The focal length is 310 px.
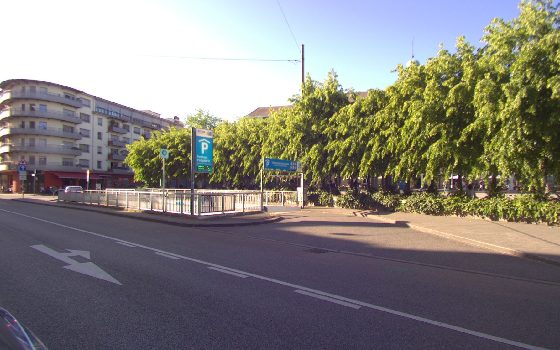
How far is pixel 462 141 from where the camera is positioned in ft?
41.2

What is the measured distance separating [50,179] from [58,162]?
3.12 m

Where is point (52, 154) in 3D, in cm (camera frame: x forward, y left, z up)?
(5209, 3851, 331)

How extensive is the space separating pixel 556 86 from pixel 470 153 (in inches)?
143

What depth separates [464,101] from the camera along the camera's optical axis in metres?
12.2

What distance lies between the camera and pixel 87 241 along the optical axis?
819cm

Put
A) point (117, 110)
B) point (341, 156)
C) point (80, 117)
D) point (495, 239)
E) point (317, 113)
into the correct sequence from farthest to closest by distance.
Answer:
1. point (117, 110)
2. point (80, 117)
3. point (317, 113)
4. point (341, 156)
5. point (495, 239)

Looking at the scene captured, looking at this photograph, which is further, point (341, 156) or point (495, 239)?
point (341, 156)

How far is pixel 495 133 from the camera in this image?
12024 millimetres

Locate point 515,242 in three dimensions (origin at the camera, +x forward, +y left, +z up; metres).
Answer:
(8.03, -5.95, -1.67)

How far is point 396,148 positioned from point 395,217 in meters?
3.68

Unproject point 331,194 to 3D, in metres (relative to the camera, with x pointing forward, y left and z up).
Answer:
(20.72, -3.42, -1.26)

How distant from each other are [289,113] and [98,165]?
2141 inches

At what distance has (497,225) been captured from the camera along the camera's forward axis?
11047mm

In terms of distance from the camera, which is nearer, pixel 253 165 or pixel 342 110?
pixel 342 110

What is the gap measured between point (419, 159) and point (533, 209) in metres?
4.54

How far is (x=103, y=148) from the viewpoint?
6232cm

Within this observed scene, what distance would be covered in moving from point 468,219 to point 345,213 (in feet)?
19.0

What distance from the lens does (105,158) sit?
206 feet

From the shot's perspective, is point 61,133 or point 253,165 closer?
point 253,165

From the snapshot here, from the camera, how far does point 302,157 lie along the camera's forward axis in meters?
21.1

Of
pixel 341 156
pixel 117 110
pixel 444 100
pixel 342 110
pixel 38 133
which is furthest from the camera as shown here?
pixel 117 110

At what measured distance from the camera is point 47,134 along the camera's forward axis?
50.6 metres
